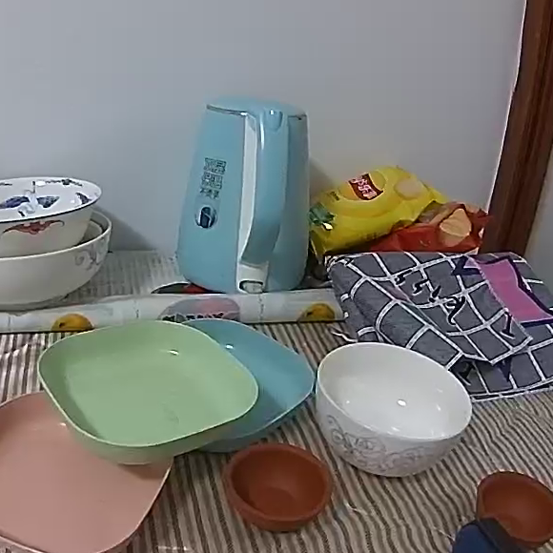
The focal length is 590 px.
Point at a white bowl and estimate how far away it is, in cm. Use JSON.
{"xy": [393, 408], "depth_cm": 45.5}
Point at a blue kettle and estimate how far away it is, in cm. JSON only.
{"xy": [248, 208], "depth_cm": 55.1}
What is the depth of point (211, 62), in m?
0.62
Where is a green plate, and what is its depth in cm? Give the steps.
Position in the image: (148, 394)
Edges: (59, 413), (246, 366)
Span in pixels = √((246 - 59)² + (413 - 366)²) = 193 px
Real span ≈ 13.9 cm
Depth = focal length · real span / span in pixels = 590 · 13.9 / 193 = 42.5 cm
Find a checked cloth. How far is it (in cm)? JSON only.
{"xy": [458, 308], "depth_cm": 56.4}
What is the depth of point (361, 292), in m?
0.54
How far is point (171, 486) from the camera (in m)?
0.40
